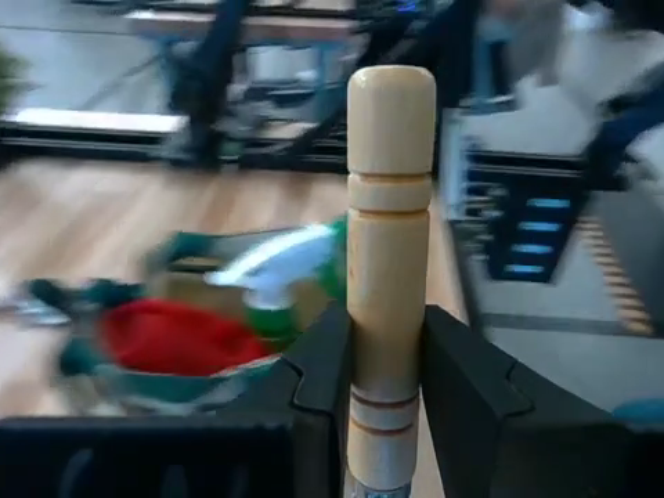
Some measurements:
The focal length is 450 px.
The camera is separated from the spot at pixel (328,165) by twenty-seven inches.
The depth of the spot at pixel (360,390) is four inches.
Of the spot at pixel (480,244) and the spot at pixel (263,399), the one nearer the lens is the spot at pixel (263,399).
